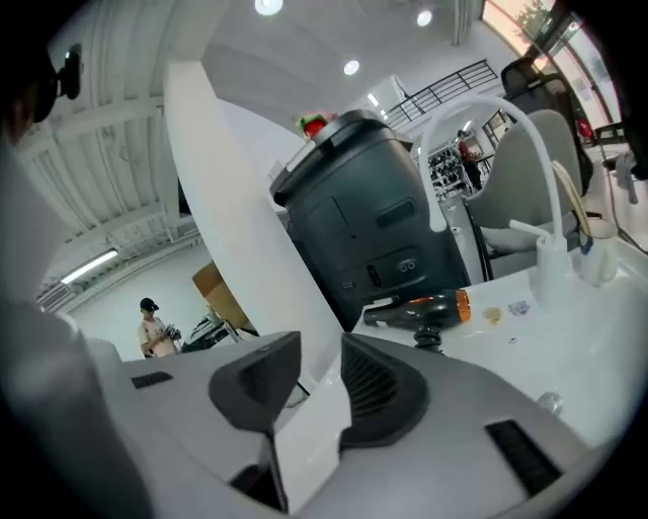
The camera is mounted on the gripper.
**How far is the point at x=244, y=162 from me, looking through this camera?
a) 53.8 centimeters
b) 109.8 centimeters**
a

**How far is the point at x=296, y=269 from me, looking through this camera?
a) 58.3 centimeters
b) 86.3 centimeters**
a

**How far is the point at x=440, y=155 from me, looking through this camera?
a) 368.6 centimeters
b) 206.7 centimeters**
a

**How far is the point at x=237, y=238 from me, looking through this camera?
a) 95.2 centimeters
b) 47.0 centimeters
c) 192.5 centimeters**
b

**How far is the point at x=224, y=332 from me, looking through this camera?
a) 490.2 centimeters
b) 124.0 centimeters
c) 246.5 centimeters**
b

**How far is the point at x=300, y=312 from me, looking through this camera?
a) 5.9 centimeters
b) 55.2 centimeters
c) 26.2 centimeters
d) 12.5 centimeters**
b

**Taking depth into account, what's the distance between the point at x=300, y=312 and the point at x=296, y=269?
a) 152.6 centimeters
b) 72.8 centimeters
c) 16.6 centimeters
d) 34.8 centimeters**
c

